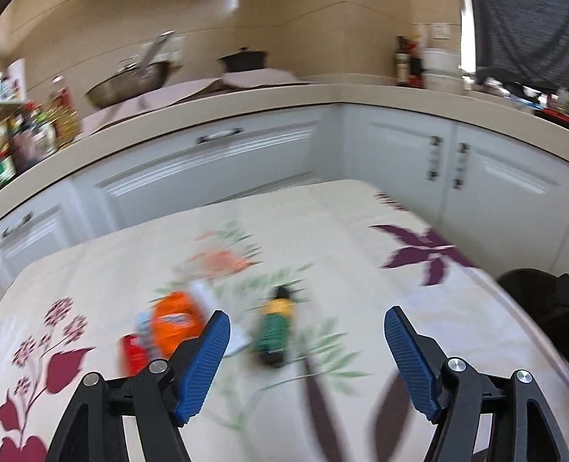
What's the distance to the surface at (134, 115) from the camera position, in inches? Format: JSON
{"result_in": 20}
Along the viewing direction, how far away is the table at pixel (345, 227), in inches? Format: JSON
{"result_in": 13}
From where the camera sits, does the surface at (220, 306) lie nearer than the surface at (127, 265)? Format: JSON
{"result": true}
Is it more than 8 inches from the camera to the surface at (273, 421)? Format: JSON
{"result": false}
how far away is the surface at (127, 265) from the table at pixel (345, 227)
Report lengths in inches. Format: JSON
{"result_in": 12}
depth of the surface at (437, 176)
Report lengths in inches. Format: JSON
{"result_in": 22}
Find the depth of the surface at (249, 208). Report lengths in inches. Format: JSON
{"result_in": 15}
